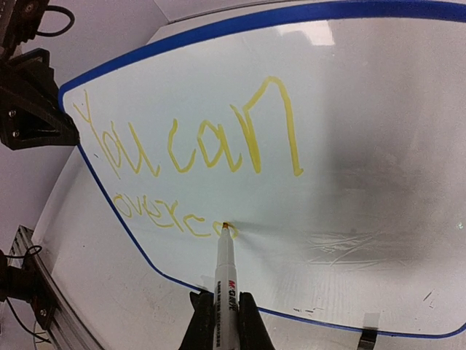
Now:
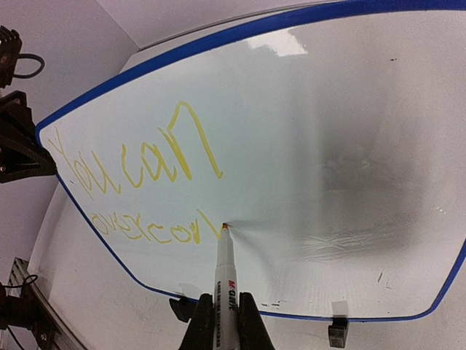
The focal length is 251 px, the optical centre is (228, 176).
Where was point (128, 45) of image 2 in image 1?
[157, 16]
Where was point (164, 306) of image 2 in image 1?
[179, 296]
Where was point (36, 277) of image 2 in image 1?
[40, 248]
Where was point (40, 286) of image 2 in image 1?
[43, 259]
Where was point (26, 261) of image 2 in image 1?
[31, 230]
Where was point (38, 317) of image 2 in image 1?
[39, 291]
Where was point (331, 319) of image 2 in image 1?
[361, 330]
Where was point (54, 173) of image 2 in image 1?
[76, 143]
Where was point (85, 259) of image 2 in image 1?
[95, 236]
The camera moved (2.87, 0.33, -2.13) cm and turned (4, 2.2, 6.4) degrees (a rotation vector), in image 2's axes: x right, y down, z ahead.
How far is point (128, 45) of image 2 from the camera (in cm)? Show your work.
Match in image 1: (157, 16)
Lens distortion: too large to triangulate
Depth ≈ 71.6 cm
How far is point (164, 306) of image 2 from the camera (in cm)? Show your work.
Match in image 1: (179, 296)
Lens distortion: too large to triangulate
Depth ≈ 26.7 cm
